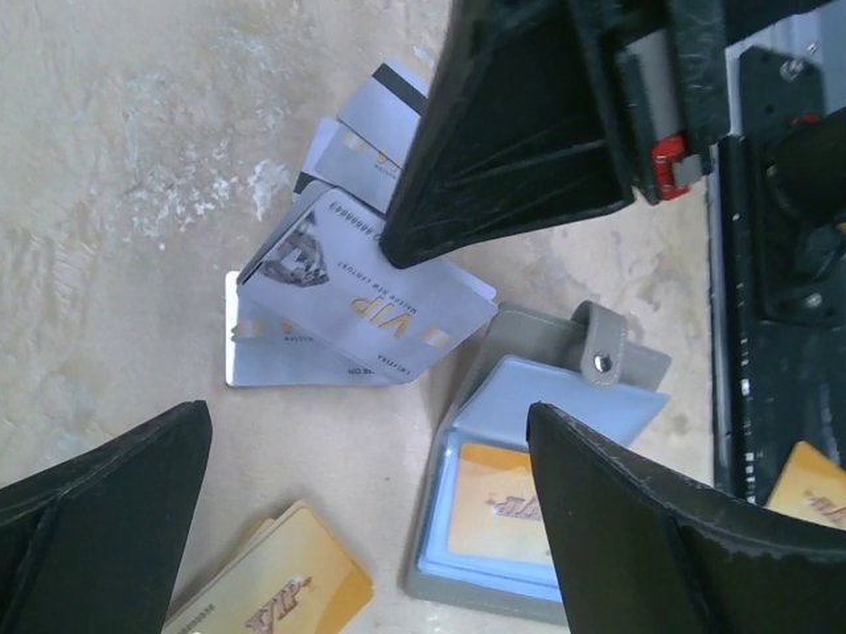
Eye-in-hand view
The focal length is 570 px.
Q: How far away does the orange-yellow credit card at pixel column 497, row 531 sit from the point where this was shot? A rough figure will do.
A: 29 centimetres.
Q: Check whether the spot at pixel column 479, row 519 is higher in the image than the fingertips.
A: No.
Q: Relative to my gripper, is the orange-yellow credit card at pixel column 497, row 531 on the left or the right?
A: Right.
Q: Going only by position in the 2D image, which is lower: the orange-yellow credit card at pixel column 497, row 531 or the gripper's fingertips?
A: The orange-yellow credit card at pixel column 497, row 531.
